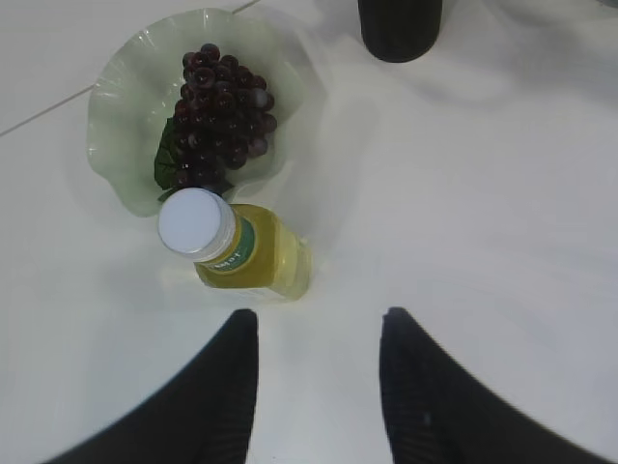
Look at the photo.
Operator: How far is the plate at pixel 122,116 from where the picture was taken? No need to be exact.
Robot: About 50 centimetres.
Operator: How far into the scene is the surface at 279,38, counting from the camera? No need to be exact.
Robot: About 53 centimetres.
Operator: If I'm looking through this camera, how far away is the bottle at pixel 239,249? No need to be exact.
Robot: About 30 centimetres.
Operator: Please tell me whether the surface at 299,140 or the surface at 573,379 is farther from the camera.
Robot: The surface at 299,140.
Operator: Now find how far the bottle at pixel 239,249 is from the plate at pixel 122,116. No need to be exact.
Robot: About 28 centimetres.
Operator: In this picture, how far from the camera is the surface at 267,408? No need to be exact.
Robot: About 43 centimetres.
